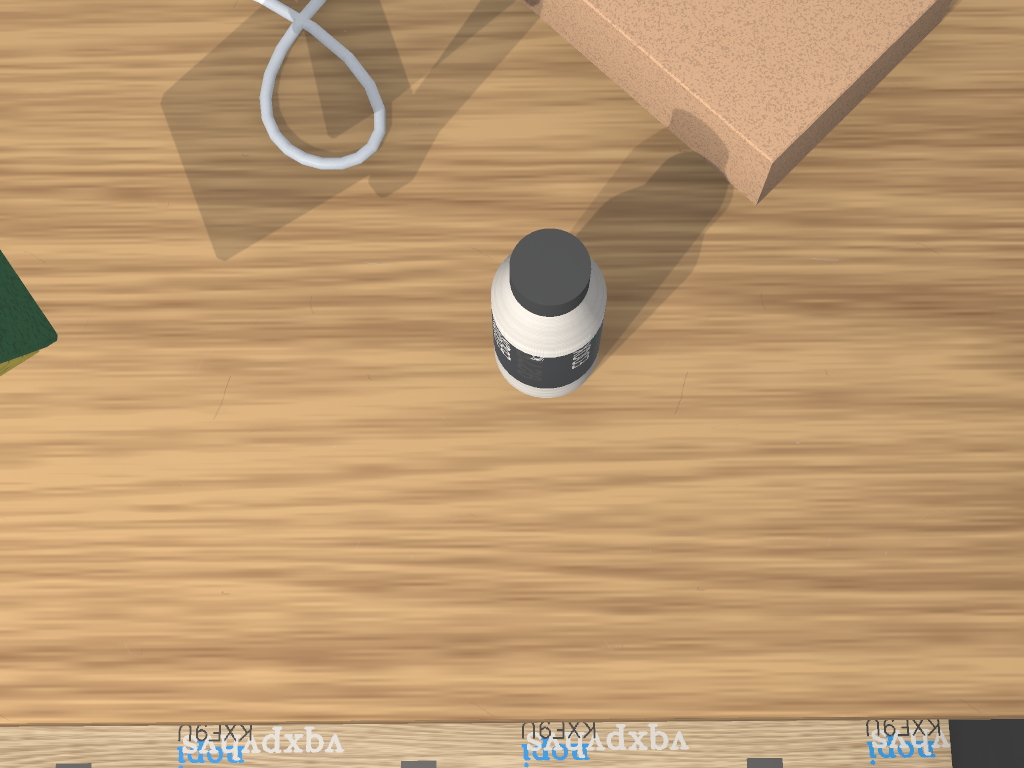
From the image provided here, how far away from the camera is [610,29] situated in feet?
2.092

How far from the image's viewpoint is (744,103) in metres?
0.622

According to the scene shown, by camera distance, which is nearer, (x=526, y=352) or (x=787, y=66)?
(x=526, y=352)

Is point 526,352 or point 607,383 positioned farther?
point 607,383

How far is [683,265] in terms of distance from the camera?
652 mm

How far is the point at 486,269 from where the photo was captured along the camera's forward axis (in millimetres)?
653

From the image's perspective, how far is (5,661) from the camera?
1.996 feet

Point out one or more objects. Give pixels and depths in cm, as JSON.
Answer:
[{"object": "bottle", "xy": [547, 314], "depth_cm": 55.2}]

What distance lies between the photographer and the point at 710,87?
62.4cm

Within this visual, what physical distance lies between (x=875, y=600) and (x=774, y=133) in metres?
0.196

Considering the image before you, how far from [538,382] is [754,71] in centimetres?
15.9

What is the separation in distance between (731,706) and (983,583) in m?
0.116

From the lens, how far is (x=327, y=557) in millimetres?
619

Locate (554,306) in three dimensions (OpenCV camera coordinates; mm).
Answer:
(15, -28, 543)

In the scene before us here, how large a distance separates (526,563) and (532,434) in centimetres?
5.5

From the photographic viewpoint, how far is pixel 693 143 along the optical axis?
66.0 cm

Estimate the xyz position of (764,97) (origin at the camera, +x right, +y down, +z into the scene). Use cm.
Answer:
(10.5, -11.9, 62.3)

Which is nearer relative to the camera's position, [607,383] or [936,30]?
[607,383]
